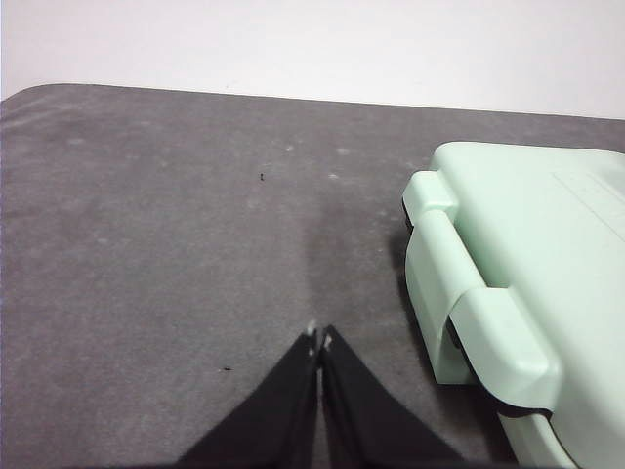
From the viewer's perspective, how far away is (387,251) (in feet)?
1.189

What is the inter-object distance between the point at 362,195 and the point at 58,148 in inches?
12.62

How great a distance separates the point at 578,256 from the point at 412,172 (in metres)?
0.290

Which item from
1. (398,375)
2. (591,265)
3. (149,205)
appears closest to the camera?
(591,265)

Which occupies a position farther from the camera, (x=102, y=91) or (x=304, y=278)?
(x=102, y=91)

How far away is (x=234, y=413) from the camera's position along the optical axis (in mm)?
79

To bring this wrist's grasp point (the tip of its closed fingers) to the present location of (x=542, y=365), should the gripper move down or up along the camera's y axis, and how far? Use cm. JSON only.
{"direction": "down", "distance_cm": 2.0}

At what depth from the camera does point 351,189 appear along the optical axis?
448 millimetres

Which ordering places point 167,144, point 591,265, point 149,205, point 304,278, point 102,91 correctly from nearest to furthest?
point 591,265 < point 304,278 < point 149,205 < point 167,144 < point 102,91

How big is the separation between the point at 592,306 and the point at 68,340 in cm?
27.1

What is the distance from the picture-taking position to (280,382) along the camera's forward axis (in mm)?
89

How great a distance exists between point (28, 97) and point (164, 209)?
356 mm

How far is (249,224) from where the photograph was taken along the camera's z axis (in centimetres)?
37.7

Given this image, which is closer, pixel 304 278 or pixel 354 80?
pixel 304 278

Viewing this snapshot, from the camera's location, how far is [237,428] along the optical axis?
0.243 ft

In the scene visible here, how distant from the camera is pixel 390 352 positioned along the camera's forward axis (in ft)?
0.894

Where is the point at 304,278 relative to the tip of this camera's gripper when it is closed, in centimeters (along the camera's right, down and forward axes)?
(-1.3, 0.3, 20.1)

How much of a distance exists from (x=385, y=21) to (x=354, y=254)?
416mm

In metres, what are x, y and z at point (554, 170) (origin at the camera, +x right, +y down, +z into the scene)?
(0.159, -0.044, 0.302)

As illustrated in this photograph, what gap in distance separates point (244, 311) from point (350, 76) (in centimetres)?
47.6

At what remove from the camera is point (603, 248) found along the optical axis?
0.734ft

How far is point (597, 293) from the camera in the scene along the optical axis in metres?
0.193

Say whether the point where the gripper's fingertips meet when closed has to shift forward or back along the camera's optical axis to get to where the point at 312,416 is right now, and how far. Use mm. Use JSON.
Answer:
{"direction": "back", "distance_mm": 20}

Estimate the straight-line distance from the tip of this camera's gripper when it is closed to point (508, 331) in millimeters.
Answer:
98

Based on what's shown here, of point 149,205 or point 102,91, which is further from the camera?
point 102,91

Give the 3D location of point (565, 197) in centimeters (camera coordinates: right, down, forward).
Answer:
(14.8, -2.2, 26.9)

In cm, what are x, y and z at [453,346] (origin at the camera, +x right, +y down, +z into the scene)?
(6.9, 5.8, 23.0)
